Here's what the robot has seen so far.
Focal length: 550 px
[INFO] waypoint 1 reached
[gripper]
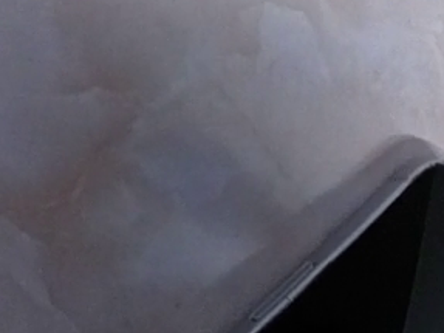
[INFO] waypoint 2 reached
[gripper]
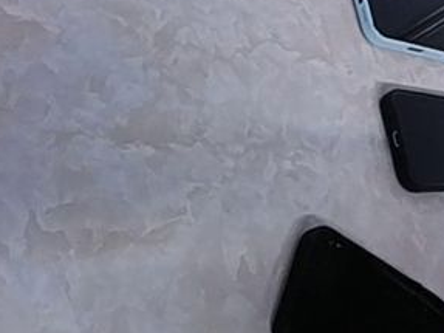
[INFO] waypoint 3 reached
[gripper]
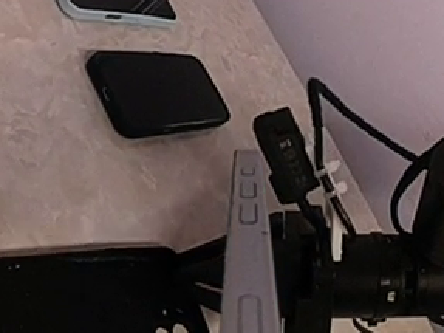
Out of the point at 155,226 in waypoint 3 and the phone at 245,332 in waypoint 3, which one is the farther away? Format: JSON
{"value": "point at 155,226 in waypoint 3"}
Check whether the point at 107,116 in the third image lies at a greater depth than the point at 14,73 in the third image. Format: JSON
{"value": true}
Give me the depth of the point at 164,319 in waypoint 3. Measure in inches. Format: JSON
{"value_in": 13.4}
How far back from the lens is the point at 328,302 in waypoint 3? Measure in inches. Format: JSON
{"value_in": 12.1}
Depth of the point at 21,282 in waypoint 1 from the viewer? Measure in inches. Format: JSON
{"value_in": 3.9}
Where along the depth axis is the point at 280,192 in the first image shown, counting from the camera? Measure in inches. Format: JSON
{"value_in": 4.5}
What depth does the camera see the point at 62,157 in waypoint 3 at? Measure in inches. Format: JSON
{"value_in": 13.7}
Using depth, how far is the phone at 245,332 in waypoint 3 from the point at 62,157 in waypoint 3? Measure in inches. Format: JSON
{"value_in": 11.2}
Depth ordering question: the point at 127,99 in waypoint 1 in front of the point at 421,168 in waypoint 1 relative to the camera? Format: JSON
{"value": true}
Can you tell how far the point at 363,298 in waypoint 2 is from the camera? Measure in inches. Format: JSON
{"value_in": 12.2}
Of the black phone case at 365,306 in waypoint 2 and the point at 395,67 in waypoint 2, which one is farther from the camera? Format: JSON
{"value": "point at 395,67 in waypoint 2"}
